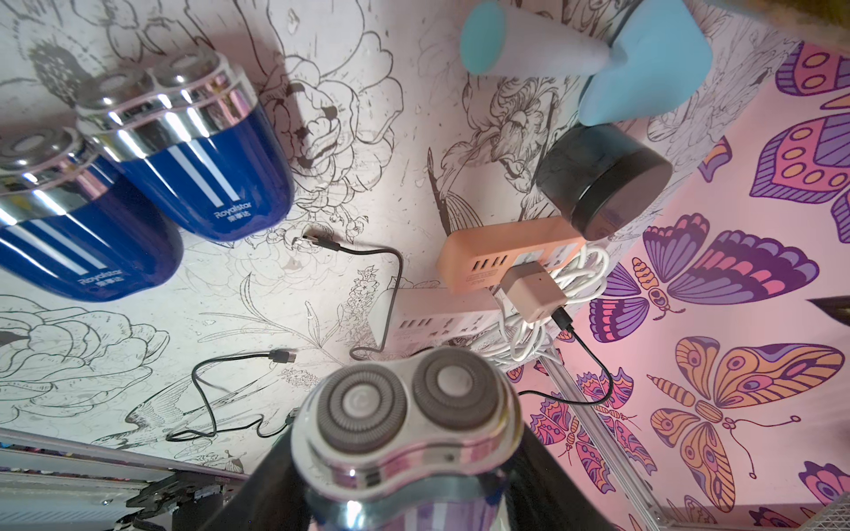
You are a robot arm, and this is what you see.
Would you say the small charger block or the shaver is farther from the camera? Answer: small charger block
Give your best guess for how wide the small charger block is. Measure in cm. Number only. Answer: 4.5
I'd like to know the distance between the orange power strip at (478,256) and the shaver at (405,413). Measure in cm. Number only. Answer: 19.5
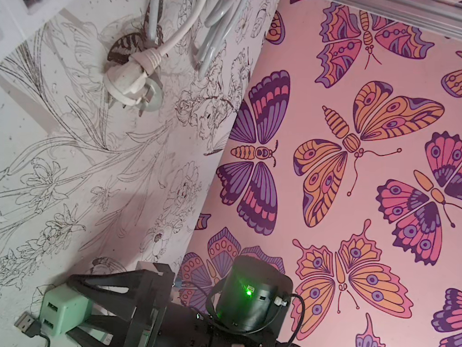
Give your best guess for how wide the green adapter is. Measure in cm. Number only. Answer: 4.3
